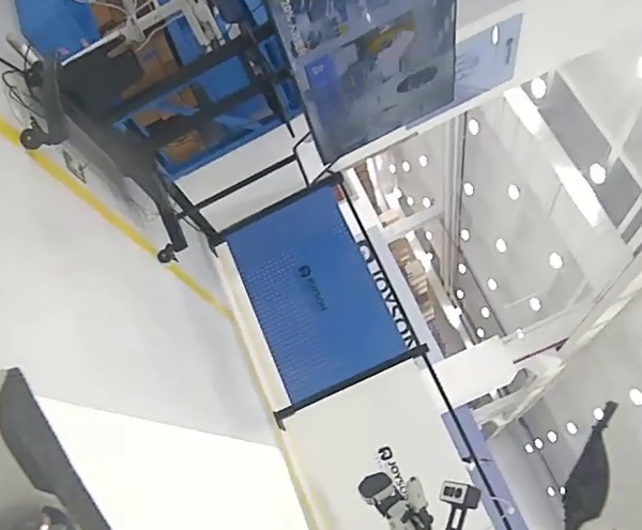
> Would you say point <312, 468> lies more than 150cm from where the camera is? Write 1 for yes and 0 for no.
1
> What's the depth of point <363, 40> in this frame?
As far as I can tell, point <363, 40> is 249cm from the camera.
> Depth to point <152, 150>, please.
From where the picture was taken, point <152, 150> is about 293cm away.
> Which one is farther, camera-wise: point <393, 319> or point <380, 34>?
In this photo, of point <393, 319> and point <380, 34>, the more distant one is point <393, 319>.
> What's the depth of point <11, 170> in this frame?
Along the camera's viewing axis, point <11, 170> is 183cm out.
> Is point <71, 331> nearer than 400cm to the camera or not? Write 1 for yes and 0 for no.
1
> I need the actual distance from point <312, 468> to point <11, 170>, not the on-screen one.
The distance from point <312, 468> to point <11, 170> is 244cm.
